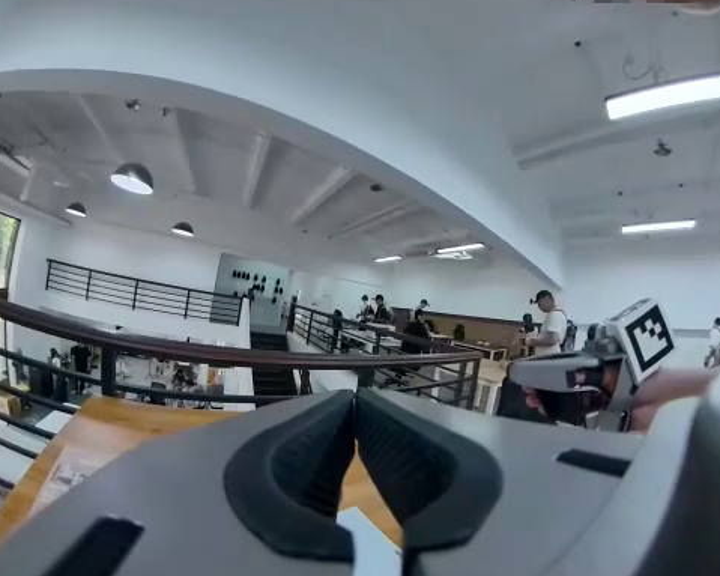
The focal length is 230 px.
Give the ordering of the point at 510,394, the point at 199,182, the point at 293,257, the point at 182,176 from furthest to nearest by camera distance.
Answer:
the point at 293,257, the point at 199,182, the point at 182,176, the point at 510,394

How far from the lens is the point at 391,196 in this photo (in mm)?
4433

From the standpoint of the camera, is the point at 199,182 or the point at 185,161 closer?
the point at 185,161

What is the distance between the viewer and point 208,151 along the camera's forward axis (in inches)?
131.64

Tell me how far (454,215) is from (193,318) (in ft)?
20.70

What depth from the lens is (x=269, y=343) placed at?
592.1cm

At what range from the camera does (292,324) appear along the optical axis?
667.3cm

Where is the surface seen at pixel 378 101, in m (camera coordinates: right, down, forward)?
(0.132, -1.301, 1.311)

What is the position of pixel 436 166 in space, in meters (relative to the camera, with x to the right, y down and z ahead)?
(0.607, -0.958, 1.611)

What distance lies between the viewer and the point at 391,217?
5.17 metres

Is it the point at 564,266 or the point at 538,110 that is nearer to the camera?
the point at 538,110

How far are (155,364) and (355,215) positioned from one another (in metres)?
6.24

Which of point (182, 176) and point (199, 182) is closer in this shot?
point (182, 176)

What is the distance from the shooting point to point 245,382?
3376 millimetres

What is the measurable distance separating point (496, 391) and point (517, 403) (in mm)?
615

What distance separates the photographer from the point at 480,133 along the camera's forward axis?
7.002 ft

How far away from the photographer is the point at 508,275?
16.995ft

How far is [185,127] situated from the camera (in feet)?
8.70

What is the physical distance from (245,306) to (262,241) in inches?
74.34

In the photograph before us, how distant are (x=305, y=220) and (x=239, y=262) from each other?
2.43 metres

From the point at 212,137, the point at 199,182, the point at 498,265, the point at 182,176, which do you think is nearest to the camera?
the point at 212,137

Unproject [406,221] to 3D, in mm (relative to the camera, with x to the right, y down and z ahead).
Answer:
(1130, -1601, 5300)

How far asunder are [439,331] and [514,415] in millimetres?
5320
